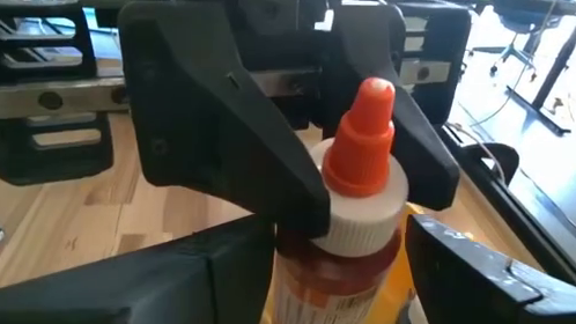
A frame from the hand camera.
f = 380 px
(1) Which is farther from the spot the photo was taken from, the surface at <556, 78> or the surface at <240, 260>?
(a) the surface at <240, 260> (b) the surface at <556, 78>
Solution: b
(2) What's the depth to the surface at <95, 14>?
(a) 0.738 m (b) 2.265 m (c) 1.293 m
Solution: a
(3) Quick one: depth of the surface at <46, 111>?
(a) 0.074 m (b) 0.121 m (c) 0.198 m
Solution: b
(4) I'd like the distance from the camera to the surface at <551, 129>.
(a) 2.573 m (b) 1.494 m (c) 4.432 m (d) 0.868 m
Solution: a
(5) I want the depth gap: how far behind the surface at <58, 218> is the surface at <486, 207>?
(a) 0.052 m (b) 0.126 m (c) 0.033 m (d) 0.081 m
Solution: d
